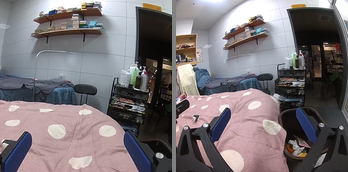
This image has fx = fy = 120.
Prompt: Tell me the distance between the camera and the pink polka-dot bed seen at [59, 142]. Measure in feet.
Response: Roughly 1.1 ft

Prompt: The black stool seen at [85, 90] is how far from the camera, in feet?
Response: Roughly 5.0 ft

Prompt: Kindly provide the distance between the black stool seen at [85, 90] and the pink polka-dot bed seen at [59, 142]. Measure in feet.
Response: Roughly 3.9 ft

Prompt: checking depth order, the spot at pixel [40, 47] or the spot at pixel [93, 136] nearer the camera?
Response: The spot at pixel [93, 136]

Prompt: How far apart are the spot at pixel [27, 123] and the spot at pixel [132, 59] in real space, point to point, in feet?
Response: Roughly 4.6 ft

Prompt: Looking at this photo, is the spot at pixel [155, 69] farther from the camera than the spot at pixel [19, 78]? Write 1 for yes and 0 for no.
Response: 1

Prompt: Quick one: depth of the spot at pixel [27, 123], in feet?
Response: Roughly 1.3 ft

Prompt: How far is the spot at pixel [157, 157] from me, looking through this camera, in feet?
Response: Roughly 0.2 ft

